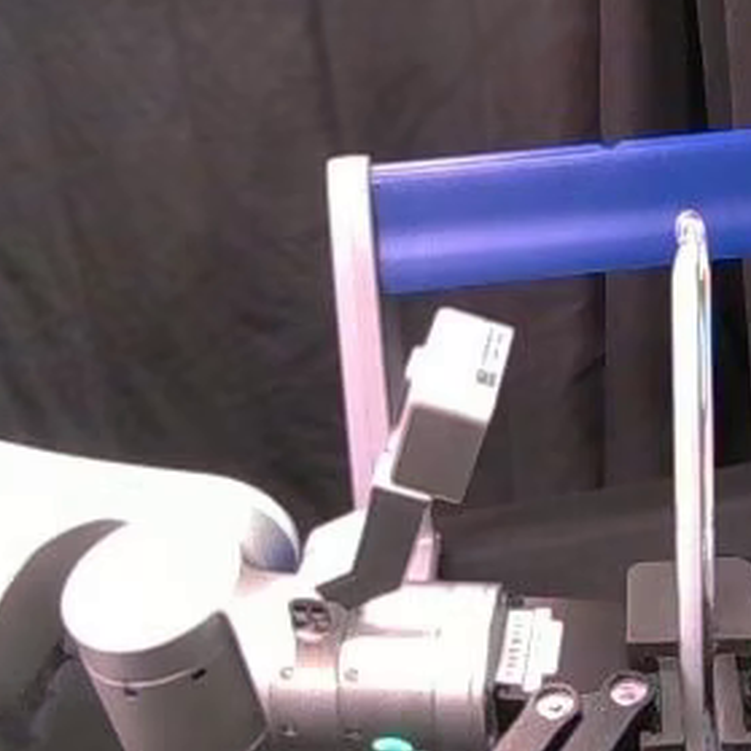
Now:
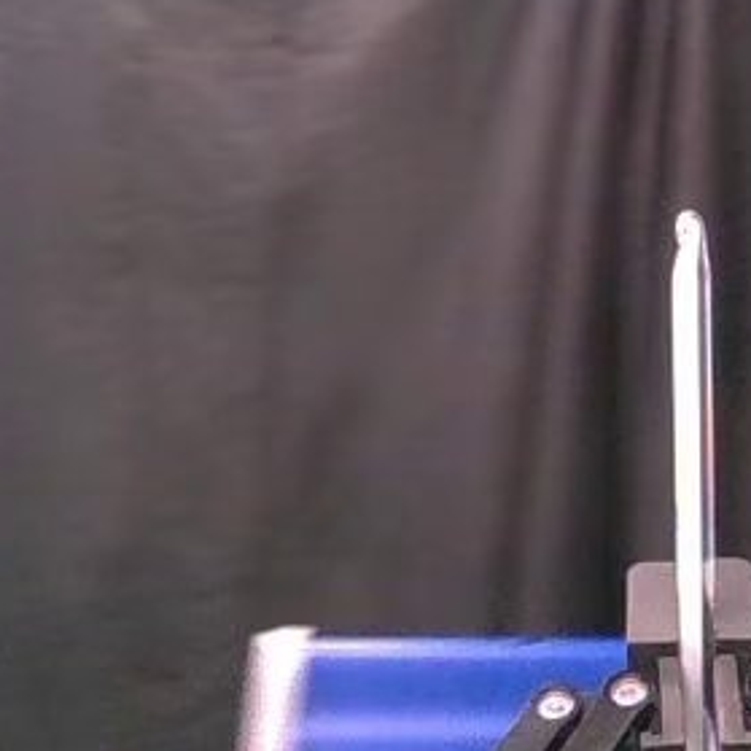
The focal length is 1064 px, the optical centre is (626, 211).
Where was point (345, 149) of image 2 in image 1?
out of view
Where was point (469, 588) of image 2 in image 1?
hidden
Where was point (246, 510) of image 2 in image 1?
[317, 160]
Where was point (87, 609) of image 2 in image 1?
[184, 276]
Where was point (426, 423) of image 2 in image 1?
[484, 46]
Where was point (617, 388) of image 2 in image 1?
out of view
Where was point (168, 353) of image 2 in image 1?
[203, 12]
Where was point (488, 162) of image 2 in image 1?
out of view
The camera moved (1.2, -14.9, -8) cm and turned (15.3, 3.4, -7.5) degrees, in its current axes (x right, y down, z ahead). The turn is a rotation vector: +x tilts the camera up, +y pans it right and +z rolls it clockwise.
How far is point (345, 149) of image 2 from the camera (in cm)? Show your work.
Same point in image 1: out of view, so can't triangulate
Estimated depth ≈ 134.6 cm
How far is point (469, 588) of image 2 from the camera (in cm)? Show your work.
Same point in image 1: hidden, so can't triangulate
Estimated depth ≈ 124.1 cm
